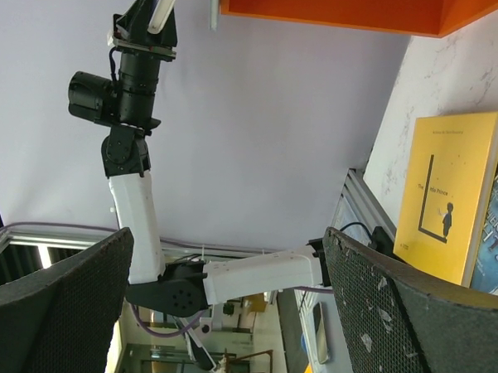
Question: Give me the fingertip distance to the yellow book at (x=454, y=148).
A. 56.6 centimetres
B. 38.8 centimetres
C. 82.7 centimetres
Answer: B

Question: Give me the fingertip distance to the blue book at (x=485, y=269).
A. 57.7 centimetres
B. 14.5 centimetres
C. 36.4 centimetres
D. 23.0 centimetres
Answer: C

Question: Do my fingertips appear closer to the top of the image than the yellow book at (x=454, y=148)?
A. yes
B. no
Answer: B

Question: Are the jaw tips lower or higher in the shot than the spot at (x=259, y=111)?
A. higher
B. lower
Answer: B

